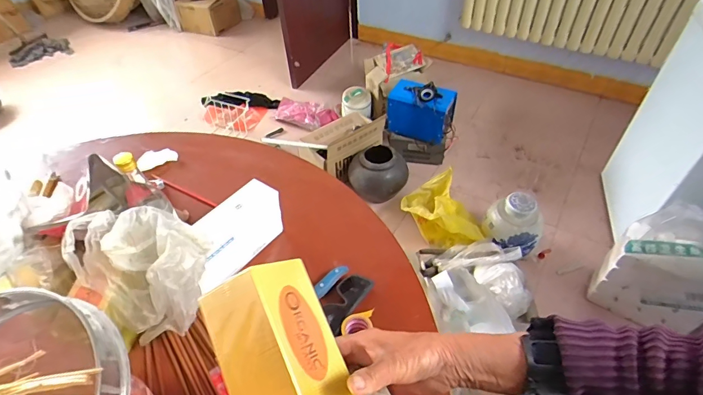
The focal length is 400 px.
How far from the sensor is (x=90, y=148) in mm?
1116

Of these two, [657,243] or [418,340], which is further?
[657,243]

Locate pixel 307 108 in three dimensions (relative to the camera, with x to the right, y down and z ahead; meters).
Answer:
(-0.253, -0.516, 2.310)

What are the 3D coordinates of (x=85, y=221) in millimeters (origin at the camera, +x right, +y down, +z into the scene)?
(-420, 39, 631)

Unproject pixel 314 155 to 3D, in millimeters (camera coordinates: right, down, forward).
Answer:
(-172, -195, 1860)

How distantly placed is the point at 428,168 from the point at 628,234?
946mm

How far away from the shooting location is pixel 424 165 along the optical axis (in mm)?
2055

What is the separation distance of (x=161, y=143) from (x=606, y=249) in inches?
68.78

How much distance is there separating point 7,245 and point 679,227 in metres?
1.621

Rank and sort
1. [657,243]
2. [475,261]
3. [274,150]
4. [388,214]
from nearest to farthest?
[274,150]
[657,243]
[475,261]
[388,214]

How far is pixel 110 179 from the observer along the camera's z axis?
74.0 centimetres

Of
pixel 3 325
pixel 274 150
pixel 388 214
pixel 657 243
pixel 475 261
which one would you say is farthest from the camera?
pixel 388 214

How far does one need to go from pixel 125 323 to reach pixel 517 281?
3.942ft

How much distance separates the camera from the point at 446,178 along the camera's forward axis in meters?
1.680

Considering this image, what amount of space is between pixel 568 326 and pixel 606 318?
4.800ft

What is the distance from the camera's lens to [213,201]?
3.037 ft

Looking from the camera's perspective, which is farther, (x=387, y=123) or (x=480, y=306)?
(x=387, y=123)

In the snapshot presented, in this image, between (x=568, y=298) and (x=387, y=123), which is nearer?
(x=568, y=298)

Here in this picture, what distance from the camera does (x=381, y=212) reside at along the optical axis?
192.1 centimetres

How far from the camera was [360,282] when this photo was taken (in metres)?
0.749

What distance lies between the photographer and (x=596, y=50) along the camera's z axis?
2254mm

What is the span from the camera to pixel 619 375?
0.315 m

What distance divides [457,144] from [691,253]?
3.802 feet
